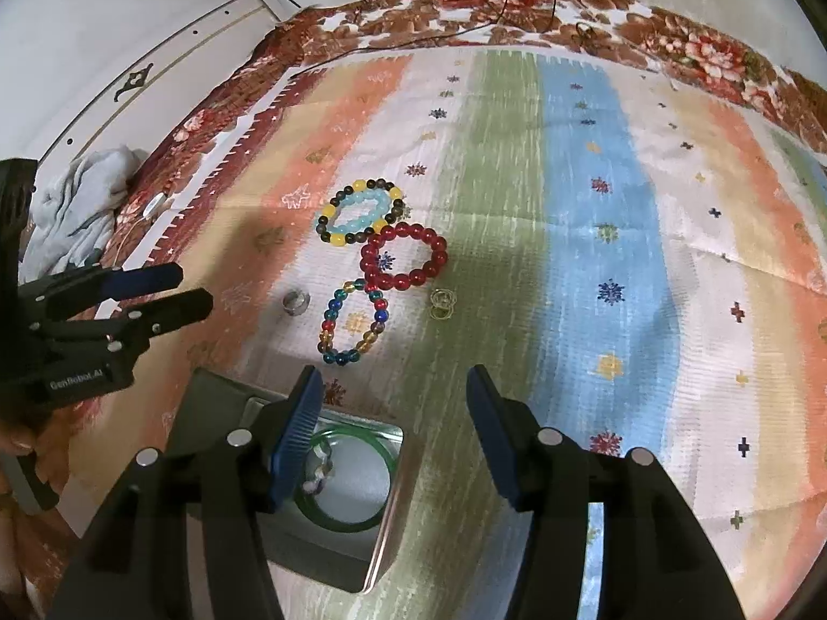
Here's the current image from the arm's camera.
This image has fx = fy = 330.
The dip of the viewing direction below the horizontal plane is 62°.
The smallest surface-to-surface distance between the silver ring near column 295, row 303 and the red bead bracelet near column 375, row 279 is 5.1 cm.
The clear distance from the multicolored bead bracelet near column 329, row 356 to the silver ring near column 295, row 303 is 2.2 cm.
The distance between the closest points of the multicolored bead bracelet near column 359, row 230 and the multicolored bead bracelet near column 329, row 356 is 4.3 cm.
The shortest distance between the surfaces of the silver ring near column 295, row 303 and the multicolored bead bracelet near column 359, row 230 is 5.5 cm.
